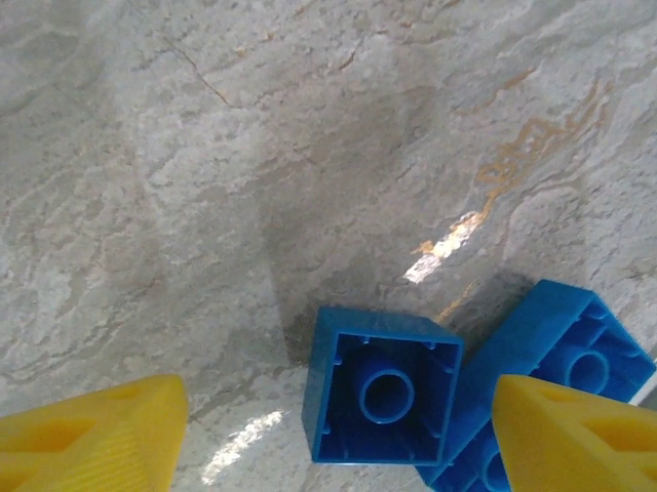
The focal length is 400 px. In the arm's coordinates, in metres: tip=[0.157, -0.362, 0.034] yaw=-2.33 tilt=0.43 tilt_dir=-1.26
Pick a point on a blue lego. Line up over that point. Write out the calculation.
Blue lego: pixel (384, 368)
Going straight down, the gripper lands at: (338, 397)
Error right in the image ~ 0.010 m
Error up in the image ~ 0.008 m
Image right, in the arm's axes = (cos(yaw), sin(yaw)) = (cos(-2.33), sin(-2.33)) = (-0.688, -0.725)
Image up, in the arm's axes = (-sin(yaw), cos(yaw)) = (0.725, -0.688)
Move = error right * image right + error up * image up = 0.010 * (-0.688, -0.725) + 0.008 * (0.725, -0.688) = (-0.001, -0.013) m
New position = tip + move = (0.157, -0.362) + (-0.001, -0.013) = (0.156, -0.375) m
Length of the move = sqrt((-0.001)**2 + (-0.013)**2) = 0.013 m
Already lined up (within 0.02 m)? 0.013 < 0.02, so yes
